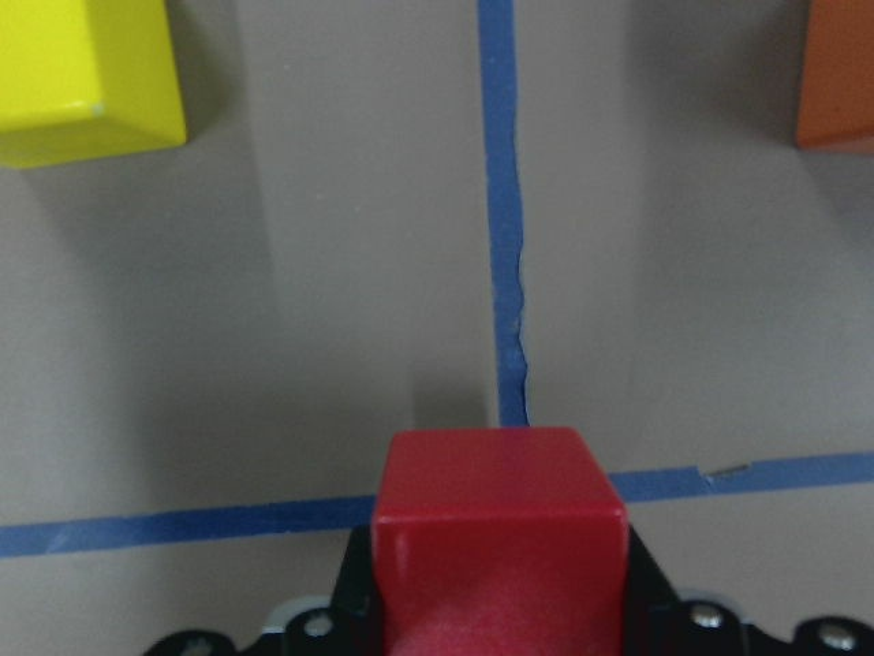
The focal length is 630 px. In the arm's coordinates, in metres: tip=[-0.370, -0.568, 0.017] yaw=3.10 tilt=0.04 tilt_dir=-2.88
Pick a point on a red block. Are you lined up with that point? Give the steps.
Red block: pixel (501, 525)
Where the gripper would land: (489, 557)
Gap right in the picture ≈ -0.001 m
Gap up in the picture ≈ 0.024 m
Picture right, in the arm's axes = (cos(yaw), sin(yaw)) = (cos(3.10), sin(3.10)) = (-0.999, 0.042)
Picture up, in the arm's axes = (-sin(yaw), cos(yaw)) = (-0.042, -0.999)
Move = gap right × picture right + gap up × picture up = -0.001 × (-0.999, 0.042) + 0.024 × (-0.042, -0.999) = (0.000, -0.024) m
Goal = tip + move = (-0.370, -0.568) + (0.000, -0.024) = (-0.370, -0.592) m
Length of the move = √(0.000² + (-0.024)²) = 0.024 m
Lined up (within 0.02 m)? 0.024 ≥ 0.02, so no
